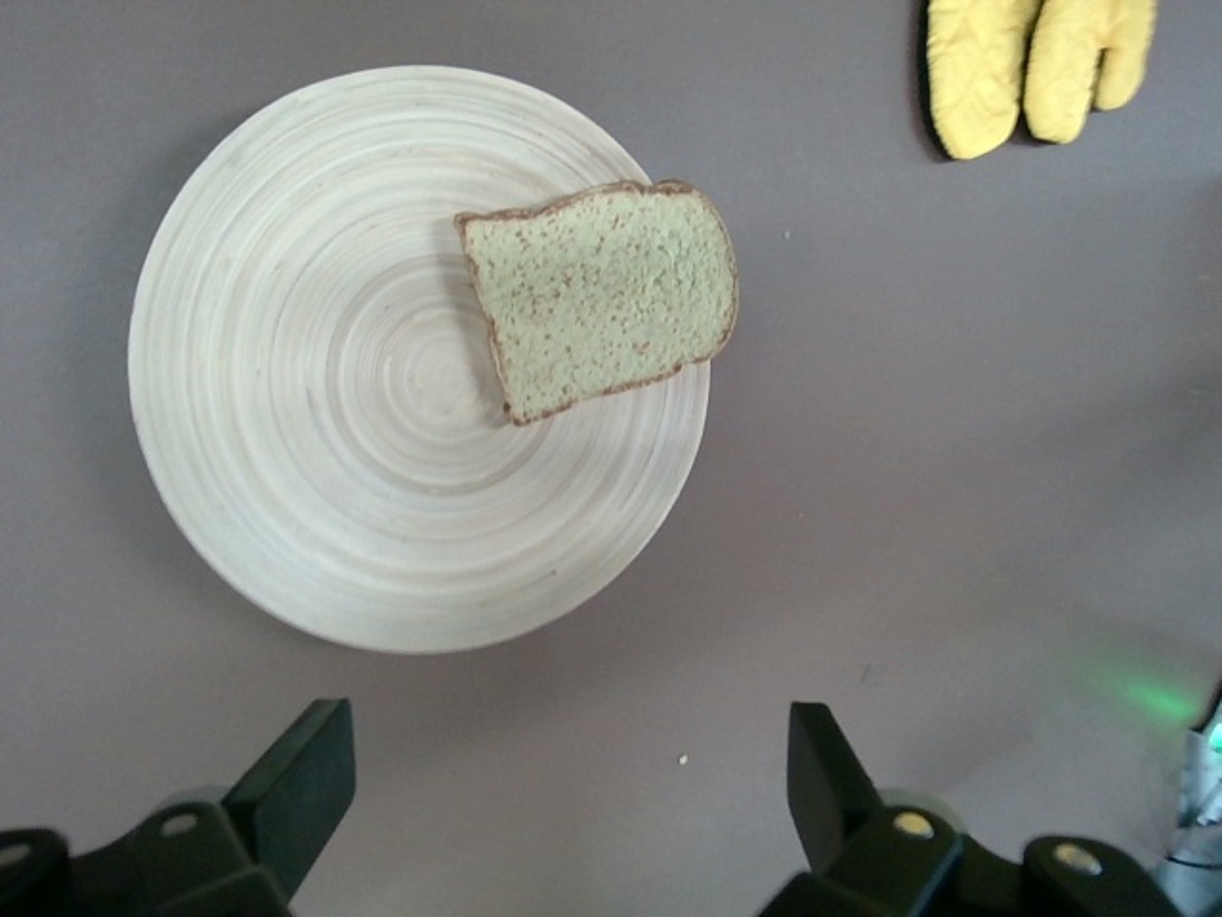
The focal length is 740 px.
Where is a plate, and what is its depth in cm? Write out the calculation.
Position in the image: (325, 421)
Opposite edges: (318, 84), (501, 639)
Span in pixels = sqrt((501 - 318)**2 + (639 - 84)**2) = 584 px
Physical span ~ 29.6 cm
Distance = focal length * physical span / span in pixels = 740 * 29.6 / 584 = 37.5 cm
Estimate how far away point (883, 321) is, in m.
0.56
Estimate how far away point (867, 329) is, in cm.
56.0
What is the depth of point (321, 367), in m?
0.38
